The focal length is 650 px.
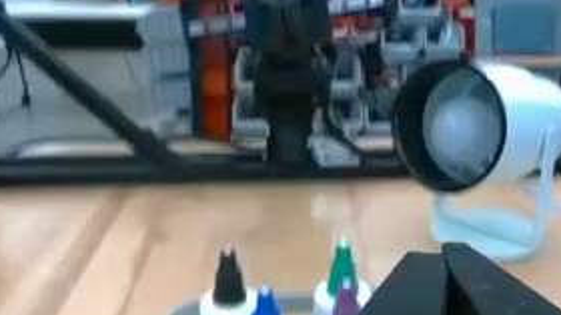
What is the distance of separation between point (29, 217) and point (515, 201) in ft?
1.618

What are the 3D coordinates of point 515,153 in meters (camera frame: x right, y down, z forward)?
(0.184, -0.003, 0.487)

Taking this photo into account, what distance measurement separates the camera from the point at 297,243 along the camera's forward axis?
59.7 cm

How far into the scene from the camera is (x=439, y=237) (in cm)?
58.2

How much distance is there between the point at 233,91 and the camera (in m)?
2.589

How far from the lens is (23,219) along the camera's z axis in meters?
0.673

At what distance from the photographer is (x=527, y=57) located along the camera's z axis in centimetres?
219.5

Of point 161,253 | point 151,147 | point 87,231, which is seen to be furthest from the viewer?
point 151,147

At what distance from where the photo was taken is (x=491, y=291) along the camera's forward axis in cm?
8.2

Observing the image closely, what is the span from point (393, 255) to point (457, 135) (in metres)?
0.121

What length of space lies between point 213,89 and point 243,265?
82.65 inches

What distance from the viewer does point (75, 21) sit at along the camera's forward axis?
12.403 feet

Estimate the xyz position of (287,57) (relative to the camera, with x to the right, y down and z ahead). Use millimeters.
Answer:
(10, -108, 712)

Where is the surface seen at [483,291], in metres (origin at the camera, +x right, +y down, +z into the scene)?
(0.027, 0.018, 0.082)

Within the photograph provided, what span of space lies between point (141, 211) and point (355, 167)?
24.3 centimetres

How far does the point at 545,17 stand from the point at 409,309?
235.1 centimetres

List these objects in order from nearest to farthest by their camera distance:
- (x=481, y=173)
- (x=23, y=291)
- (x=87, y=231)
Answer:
(x=481, y=173) < (x=23, y=291) < (x=87, y=231)

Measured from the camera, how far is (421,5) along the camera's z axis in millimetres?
2224

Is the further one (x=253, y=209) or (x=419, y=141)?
(x=253, y=209)

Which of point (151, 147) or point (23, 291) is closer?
point (23, 291)

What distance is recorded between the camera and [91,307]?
0.503m

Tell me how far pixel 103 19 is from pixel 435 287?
12.572ft

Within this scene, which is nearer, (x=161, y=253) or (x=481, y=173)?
(x=481, y=173)
